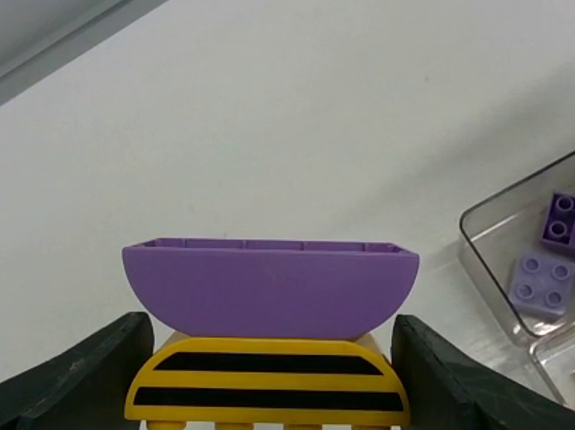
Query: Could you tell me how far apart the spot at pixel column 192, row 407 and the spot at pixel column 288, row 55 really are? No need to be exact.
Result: approx. 35 cm
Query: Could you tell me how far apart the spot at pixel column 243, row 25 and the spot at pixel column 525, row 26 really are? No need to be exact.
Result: approx. 21 cm
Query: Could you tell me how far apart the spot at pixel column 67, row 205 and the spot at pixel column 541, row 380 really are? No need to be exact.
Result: approx. 36 cm
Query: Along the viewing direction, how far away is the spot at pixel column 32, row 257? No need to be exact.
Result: approx. 43 cm
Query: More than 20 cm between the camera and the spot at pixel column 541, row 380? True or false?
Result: true
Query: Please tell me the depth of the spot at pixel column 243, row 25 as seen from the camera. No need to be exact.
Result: approx. 45 cm
